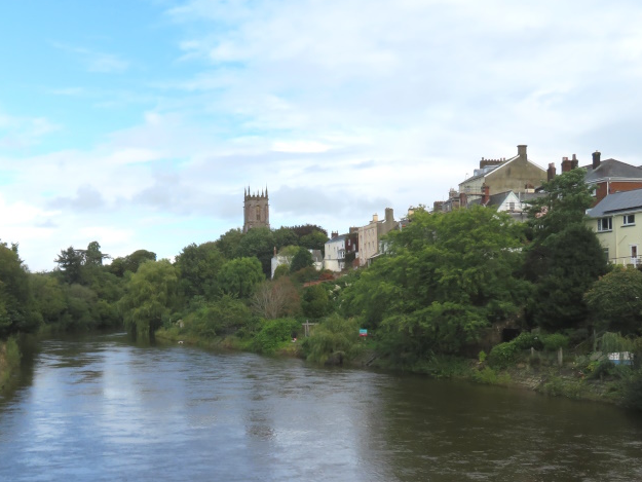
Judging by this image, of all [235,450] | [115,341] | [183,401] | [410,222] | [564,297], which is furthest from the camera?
[115,341]

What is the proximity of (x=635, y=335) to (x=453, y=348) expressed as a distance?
11313mm

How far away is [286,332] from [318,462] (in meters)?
40.2

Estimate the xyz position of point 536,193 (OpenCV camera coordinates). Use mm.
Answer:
(18740, -4033, 68015)

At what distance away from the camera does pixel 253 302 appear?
239 feet

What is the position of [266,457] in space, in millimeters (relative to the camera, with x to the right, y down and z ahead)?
(-1696, 6764, 23083)

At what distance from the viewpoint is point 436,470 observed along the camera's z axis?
72.2 feet

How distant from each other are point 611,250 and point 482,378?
1375 cm

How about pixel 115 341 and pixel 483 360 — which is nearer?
pixel 483 360

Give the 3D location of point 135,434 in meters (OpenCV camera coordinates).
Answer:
(-6.69, 6.95, 26.33)

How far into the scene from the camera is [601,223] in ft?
164

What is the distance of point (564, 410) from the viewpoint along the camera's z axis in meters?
32.1

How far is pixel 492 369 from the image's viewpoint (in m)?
41.7

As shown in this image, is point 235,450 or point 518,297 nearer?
point 235,450

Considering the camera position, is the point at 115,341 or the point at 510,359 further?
the point at 115,341

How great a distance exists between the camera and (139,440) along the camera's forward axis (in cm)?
2530

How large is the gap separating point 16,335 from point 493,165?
51.3 meters

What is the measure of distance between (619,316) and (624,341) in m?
2.07

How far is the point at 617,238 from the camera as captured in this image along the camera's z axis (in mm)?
48425

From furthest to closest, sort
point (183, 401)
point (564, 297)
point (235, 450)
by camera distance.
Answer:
point (564, 297)
point (183, 401)
point (235, 450)

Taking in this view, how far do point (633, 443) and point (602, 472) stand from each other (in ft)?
14.8

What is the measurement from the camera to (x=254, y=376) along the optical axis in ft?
144

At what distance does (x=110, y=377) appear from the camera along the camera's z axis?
42828mm
